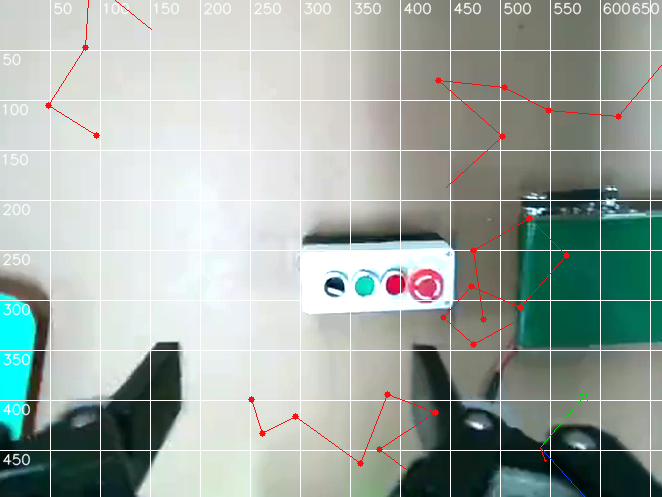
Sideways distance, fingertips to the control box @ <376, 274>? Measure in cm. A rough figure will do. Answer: right: 6 cm
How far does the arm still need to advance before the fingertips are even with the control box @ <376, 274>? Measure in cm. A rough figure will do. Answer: around 40 cm
